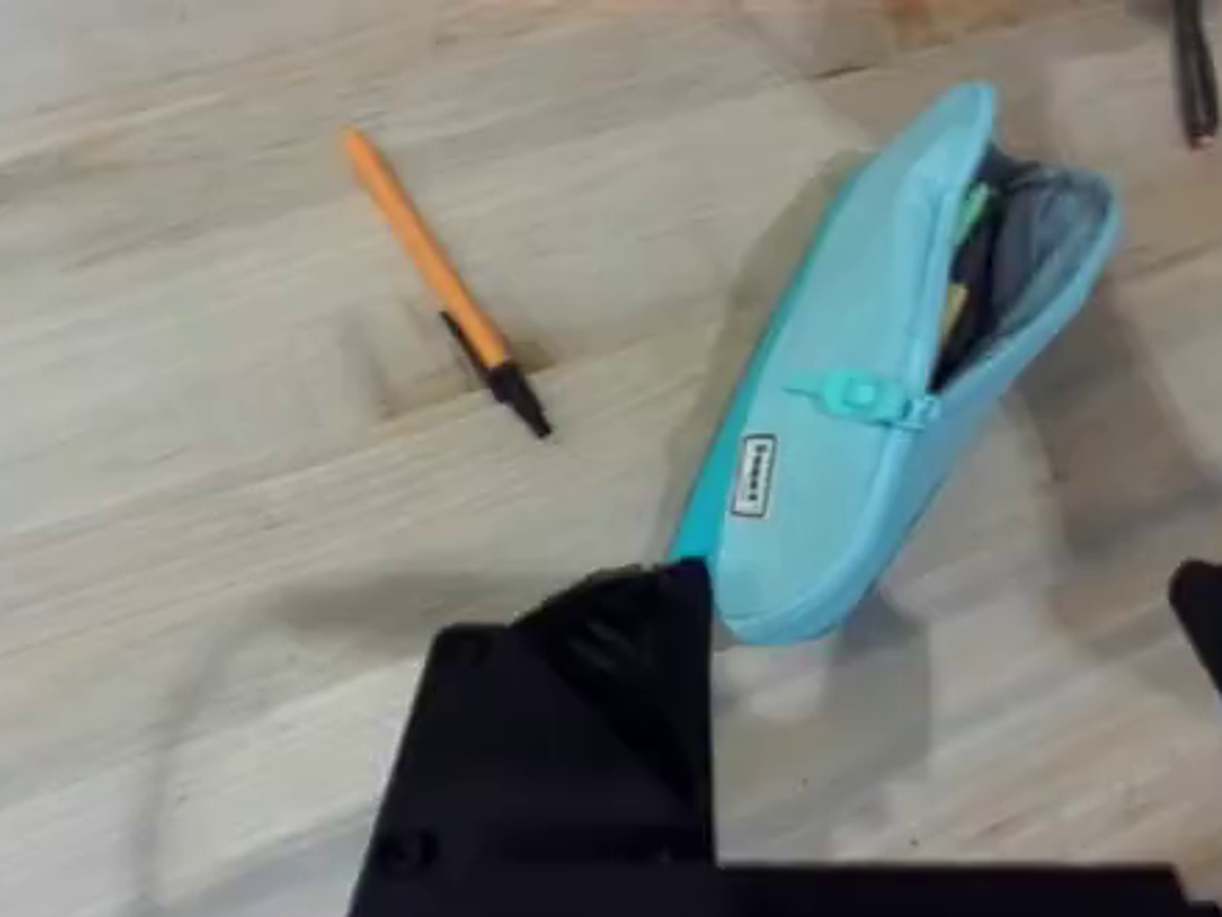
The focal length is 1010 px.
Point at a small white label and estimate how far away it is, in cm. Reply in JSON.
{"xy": [754, 490], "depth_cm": 38.5}
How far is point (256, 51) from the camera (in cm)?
40.8
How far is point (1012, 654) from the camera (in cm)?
44.8
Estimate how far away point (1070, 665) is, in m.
0.453
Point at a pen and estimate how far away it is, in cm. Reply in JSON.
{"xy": [467, 323], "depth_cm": 40.4}
